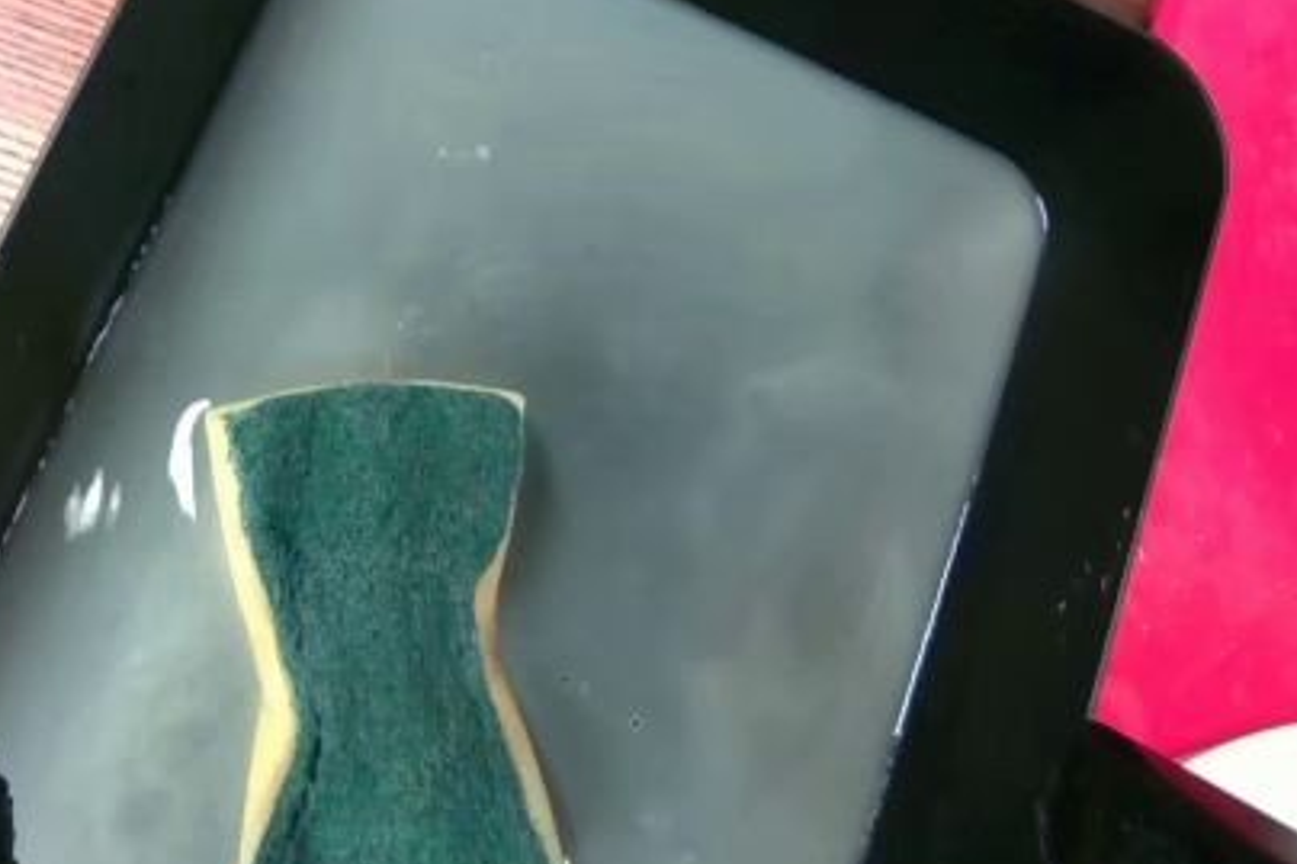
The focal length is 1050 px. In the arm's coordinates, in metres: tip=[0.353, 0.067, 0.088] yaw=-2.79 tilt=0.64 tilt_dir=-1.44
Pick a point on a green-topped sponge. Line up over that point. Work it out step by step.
Green-topped sponge: pixel (383, 672)
Going straight down, the gripper lands at: (449, 698)
Error right in the picture ≈ -0.010 m
Error up in the picture ≈ 0.005 m
Picture right, in the arm's axes = (cos(yaw), sin(yaw)) = (cos(-2.79), sin(-2.79)) = (-0.939, -0.344)
Picture up, in the arm's axes = (-sin(yaw), cos(yaw)) = (0.344, -0.939)
Move = error right × picture right + error up × picture up = -0.010 × (-0.939, -0.344) + 0.005 × (0.344, -0.939) = (0.011, -0.001) m
Goal = tip + move = (0.353, 0.067) + (0.011, -0.001) = (0.364, 0.066) m
Length of the move = √(0.011² + (-0.001)²) = 0.011 m
Lined up before the move (within 0.02 m)? 0.011 < 0.02, so yes
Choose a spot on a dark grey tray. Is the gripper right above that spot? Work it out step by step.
Dark grey tray: pixel (1105, 412)
Going straight down, the gripper lands at: (449, 698)
Error right in the picture ≈ 0.122 m
Error up in the picture ≈ 0.050 m
Picture right, in the arm's axes = (cos(yaw), sin(yaw)) = (cos(-2.79), sin(-2.79)) = (-0.939, -0.344)
Picture up, in the arm's axes = (-sin(yaw), cos(yaw)) = (0.344, -0.939)
Move = error right × picture right + error up × picture up = 0.122 × (-0.939, -0.344) + 0.050 × (0.344, -0.939) = (-0.097, -0.089) m
Goal = tip + move = (0.353, 0.067) + (-0.097, -0.089) = (0.256, -0.022) m
Length of the move = √((-0.097)² + (-0.089)²) = 0.132 m
Lined up (within 0.02 m)? 0.132 ≥ 0.02, so no
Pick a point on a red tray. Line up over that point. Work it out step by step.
Red tray: pixel (1266, 27)
Going straight down, the gripper lands at: (449, 698)
Error right in the picture ≈ 0.193 m
Error up in the picture ≈ 0.150 m
Picture right, in the arm's axes = (cos(yaw), sin(yaw)) = (cos(-2.79), sin(-2.79)) = (-0.939, -0.344)
Picture up, in the arm's axes = (-sin(yaw), cos(yaw)) = (0.344, -0.939)
Move = error right × picture right + error up × picture up = 0.193 × (-0.939, -0.344) + 0.150 × (0.344, -0.939) = (-0.130, -0.207) m
Goal = tip + move = (0.353, 0.067) + (-0.130, -0.207) = (0.223, -0.140) m
Length of the move = √((-0.130)² + (-0.207)²) = 0.244 m
Lined up before the move (within 0.02 m)? 0.244 ≥ 0.02, so no
